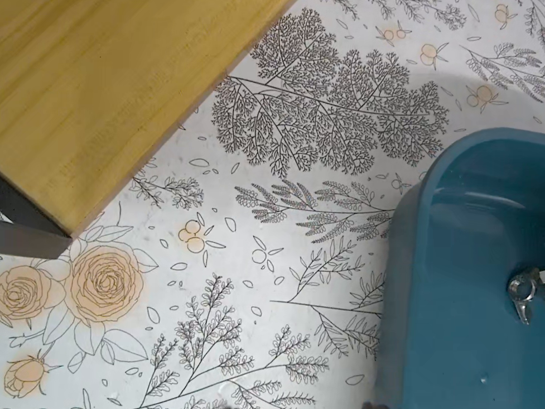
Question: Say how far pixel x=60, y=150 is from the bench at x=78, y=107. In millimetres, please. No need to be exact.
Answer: About 24 millimeters.

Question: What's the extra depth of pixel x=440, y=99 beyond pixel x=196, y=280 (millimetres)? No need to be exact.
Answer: About 33 millimeters.

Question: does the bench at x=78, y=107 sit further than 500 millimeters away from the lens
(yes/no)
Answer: No.

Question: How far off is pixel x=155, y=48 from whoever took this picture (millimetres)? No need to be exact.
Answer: About 222 millimeters.

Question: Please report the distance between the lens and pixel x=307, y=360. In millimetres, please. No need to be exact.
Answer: About 214 millimeters.

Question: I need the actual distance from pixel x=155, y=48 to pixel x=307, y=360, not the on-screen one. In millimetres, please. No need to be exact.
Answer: About 189 millimeters.

